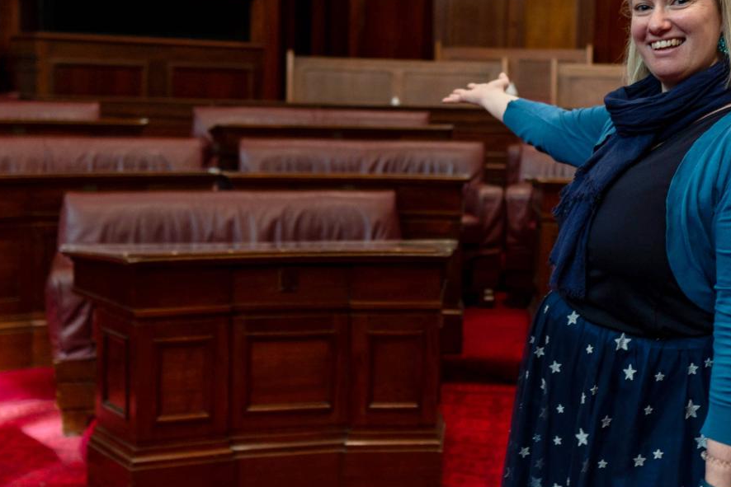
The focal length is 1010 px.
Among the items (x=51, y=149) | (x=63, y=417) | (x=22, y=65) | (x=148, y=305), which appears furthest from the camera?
(x=22, y=65)

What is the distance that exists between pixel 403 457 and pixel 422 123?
12.3 feet

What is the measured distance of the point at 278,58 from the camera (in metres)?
8.83

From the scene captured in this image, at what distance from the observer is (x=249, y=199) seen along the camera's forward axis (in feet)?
12.6

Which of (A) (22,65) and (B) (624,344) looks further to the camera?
(A) (22,65)

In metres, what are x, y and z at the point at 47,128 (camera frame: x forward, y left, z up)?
(5.48, 1.70, 0.62)

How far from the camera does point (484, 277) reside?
17.8 ft

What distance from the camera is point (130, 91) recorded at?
7.86m

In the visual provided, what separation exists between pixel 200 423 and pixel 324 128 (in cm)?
297

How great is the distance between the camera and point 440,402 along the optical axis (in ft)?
11.3

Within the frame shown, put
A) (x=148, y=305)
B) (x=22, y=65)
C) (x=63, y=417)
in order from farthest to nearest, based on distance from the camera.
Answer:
(x=22, y=65)
(x=63, y=417)
(x=148, y=305)

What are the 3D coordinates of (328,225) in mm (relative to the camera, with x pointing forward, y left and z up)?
(3867, 137, 72)

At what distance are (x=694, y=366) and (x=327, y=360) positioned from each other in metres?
1.86

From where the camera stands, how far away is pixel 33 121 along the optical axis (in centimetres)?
534

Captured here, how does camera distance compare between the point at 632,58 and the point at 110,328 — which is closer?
the point at 632,58

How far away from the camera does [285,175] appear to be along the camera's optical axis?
4.46 metres

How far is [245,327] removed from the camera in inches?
122

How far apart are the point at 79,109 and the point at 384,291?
12.0 feet

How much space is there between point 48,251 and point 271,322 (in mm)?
1572

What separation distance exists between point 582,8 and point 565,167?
448 cm

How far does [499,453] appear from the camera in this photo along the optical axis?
3.57 m

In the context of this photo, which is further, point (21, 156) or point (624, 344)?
point (21, 156)

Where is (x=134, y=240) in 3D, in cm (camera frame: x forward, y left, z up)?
(375, 84, 2)
